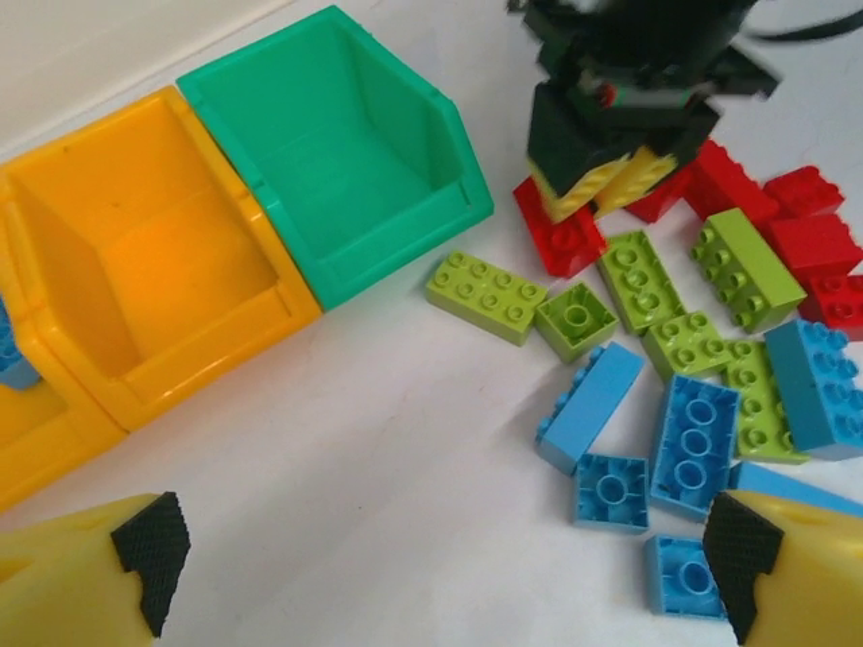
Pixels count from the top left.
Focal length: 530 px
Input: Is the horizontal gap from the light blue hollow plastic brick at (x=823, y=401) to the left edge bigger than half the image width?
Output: yes
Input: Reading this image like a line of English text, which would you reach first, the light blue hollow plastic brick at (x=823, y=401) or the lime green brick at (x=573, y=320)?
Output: the lime green brick
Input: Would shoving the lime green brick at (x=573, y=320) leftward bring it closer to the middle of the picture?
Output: yes
